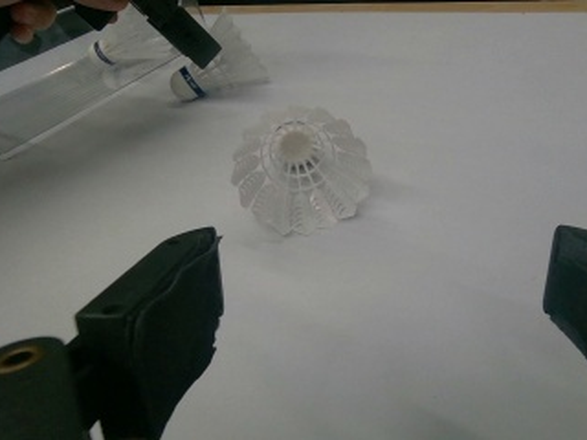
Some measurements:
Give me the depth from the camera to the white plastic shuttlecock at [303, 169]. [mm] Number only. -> 193
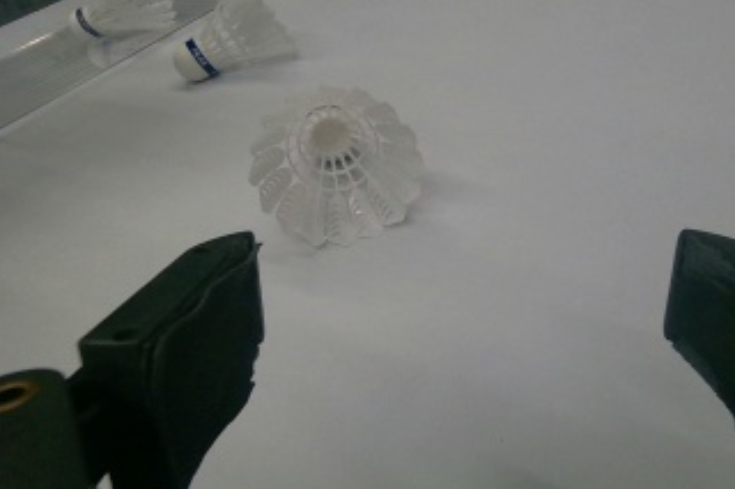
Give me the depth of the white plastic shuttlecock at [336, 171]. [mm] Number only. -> 195
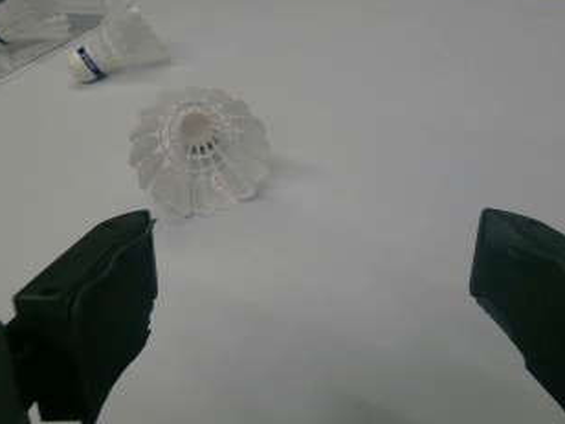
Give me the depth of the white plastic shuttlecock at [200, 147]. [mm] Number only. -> 192
